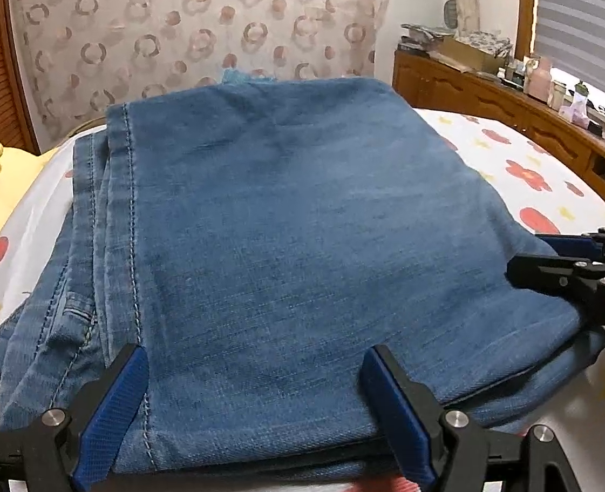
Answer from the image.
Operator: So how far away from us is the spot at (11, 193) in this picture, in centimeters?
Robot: 37.3 centimeters
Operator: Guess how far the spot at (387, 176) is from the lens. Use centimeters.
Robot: 18.3 centimeters
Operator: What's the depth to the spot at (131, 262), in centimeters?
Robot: 12.0 centimeters
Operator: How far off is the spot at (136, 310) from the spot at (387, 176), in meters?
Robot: 0.146 meters
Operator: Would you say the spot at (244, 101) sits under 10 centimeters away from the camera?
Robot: Nope
